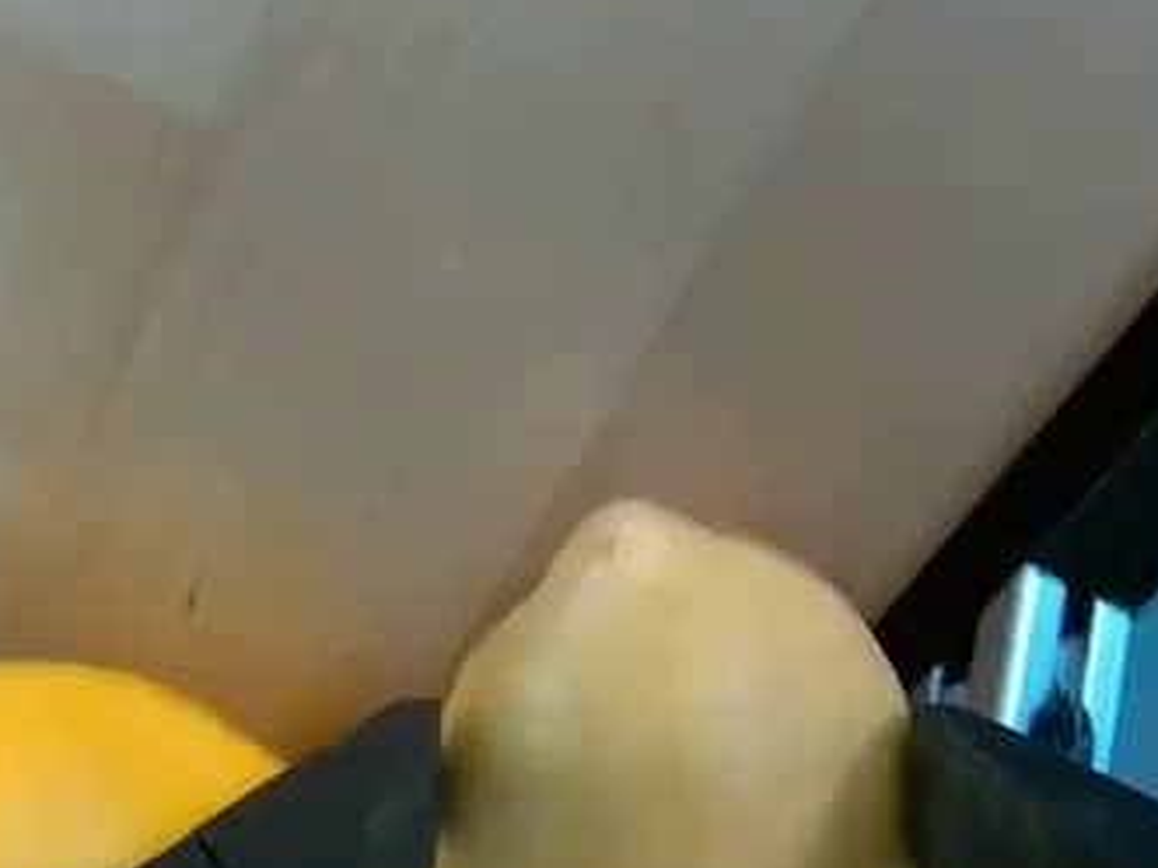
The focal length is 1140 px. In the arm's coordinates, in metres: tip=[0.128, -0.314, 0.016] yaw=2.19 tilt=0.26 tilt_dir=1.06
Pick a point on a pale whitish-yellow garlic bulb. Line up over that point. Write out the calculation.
Pale whitish-yellow garlic bulb: pixel (683, 796)
Spot straight below the gripper: (639, 744)
Error right in the picture ≈ 0.003 m
Error up in the picture ≈ 0.002 m
Picture right, in the arm's axes = (cos(yaw), sin(yaw)) = (cos(2.19), sin(2.19)) = (-0.580, 0.814)
Picture up, in the arm's axes = (-sin(yaw), cos(yaw)) = (-0.814, -0.580)
Move = error right * picture right + error up * picture up = 0.003 * (-0.580, 0.814) + 0.002 * (-0.814, -0.580) = (-0.003, 0.001) m
New position = tip + move = (0.128, -0.314) + (-0.003, 0.001) = (0.125, -0.313) m
Length of the move = sqrt((-0.003)^2 + 0.001^2) = 0.003 m
Lined up to begin with (within 0.02 m)? 0.003 < 0.02, so yes
